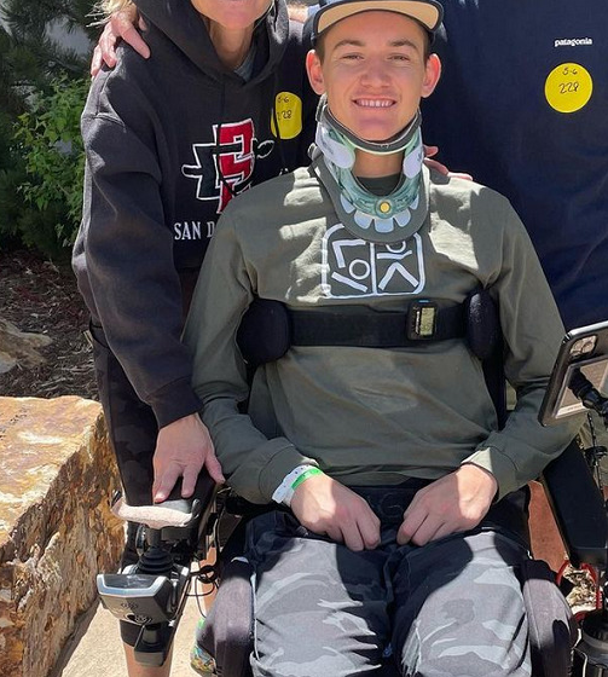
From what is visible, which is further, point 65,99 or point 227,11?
point 65,99

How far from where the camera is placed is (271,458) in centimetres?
198

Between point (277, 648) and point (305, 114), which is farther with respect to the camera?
point (305, 114)

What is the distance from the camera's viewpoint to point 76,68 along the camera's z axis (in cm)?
519

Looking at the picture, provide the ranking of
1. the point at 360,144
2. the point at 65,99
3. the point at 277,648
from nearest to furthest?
1. the point at 277,648
2. the point at 360,144
3. the point at 65,99

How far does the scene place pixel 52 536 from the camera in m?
2.89

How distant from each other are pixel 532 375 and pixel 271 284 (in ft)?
1.87

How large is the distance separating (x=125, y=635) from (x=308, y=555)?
40 centimetres

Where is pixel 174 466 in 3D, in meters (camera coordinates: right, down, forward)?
(-0.25, 0.25, 2.02)

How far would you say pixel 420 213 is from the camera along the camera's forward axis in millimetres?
2076

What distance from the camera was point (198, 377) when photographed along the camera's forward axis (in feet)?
6.97

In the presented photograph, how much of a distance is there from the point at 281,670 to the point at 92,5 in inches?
159

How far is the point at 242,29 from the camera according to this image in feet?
7.00

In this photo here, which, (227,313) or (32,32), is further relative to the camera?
(32,32)

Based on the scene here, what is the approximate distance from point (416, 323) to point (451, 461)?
0.92ft

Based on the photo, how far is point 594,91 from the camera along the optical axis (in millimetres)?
2167

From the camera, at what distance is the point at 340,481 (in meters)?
2.03

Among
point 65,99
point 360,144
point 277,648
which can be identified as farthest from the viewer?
point 65,99

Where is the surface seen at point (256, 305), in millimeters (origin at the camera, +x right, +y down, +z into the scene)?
(-95, -69, 2107)

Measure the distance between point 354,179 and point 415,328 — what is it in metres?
0.34

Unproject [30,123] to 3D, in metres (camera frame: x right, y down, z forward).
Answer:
(-1.38, -1.09, 5.26)

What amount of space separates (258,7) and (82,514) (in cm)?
168

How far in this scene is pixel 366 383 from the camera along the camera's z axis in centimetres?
204
